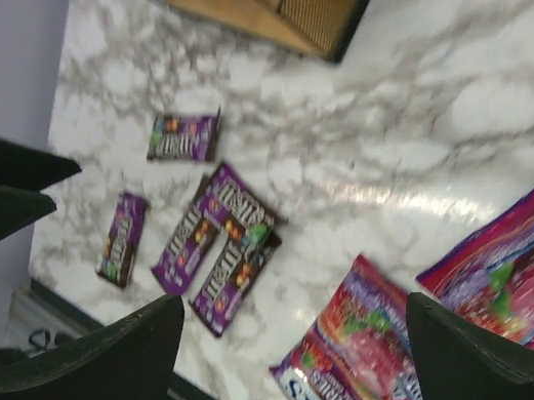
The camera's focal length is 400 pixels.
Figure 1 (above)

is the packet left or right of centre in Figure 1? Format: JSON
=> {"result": "right"}
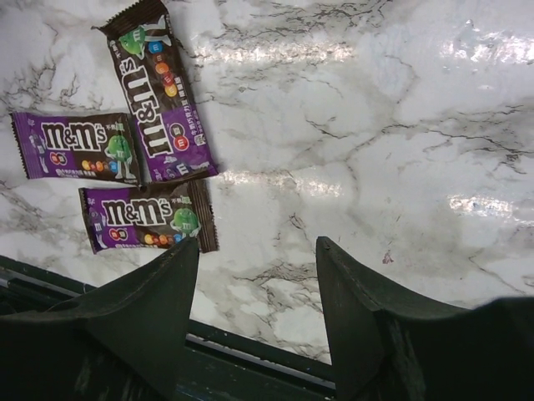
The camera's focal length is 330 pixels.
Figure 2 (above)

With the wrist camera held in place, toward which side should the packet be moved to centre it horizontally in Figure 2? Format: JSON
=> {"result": "right"}
